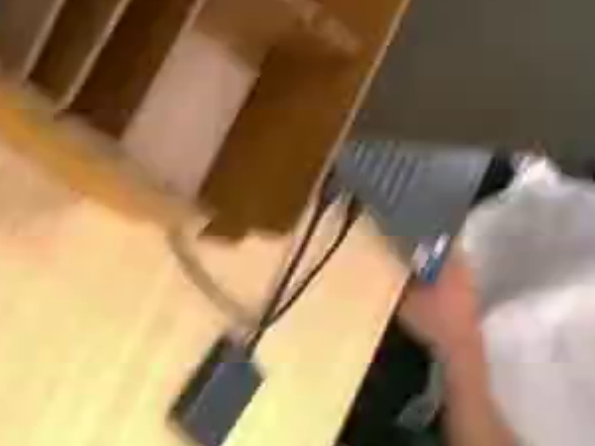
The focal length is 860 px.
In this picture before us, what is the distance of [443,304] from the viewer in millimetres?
879

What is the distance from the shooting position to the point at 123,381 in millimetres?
522

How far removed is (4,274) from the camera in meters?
0.434

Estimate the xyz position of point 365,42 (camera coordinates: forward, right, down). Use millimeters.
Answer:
(410, 31, -83)

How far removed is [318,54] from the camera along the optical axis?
1.383 ft

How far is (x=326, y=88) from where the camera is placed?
410 millimetres

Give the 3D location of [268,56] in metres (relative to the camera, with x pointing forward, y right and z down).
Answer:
(0.435, -0.015, -0.082)

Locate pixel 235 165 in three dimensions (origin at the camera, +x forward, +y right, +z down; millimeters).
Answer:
(415, -30, -27)

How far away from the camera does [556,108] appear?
479 millimetres

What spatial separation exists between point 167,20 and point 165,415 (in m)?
0.292

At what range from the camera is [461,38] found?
1.802 feet

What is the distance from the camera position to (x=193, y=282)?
55.8 cm

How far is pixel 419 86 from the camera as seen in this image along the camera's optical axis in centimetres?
54.9
